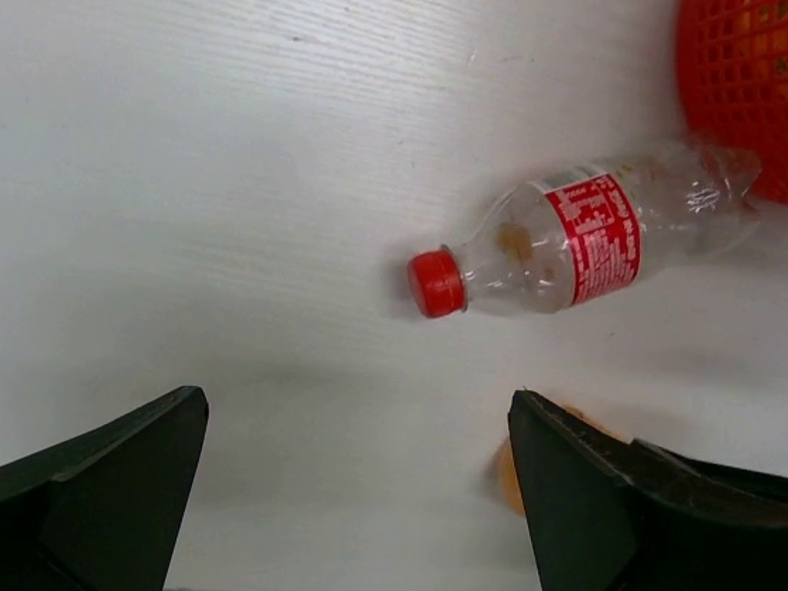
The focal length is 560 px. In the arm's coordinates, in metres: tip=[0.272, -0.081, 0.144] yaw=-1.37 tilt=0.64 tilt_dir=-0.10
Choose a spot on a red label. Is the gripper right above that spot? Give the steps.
Red label: at (598, 214)
Going straight down, the gripper lands at: (308, 300)
Offset right in the image ≈ 0.115 m
Offset up in the image ≈ 0.044 m
Image right, in the arm's axes = (cos(yaw), sin(yaw)) = (cos(-1.37), sin(-1.37)) = (0.199, -0.980)
Image up, in the arm's axes = (-sin(yaw), cos(yaw)) = (0.980, 0.199)
Move = offset right · image right + offset up · image up = 0.115 · (0.199, -0.980) + 0.044 · (0.980, 0.199) = (0.066, -0.104) m
Target = tip + move = (0.272, -0.081) + (0.066, -0.104) = (0.338, -0.185) m
Length of the move = √(0.066² + (-0.104)²) = 0.123 m
Lined up (within 0.02 m)? 0.123 ≥ 0.02, so no
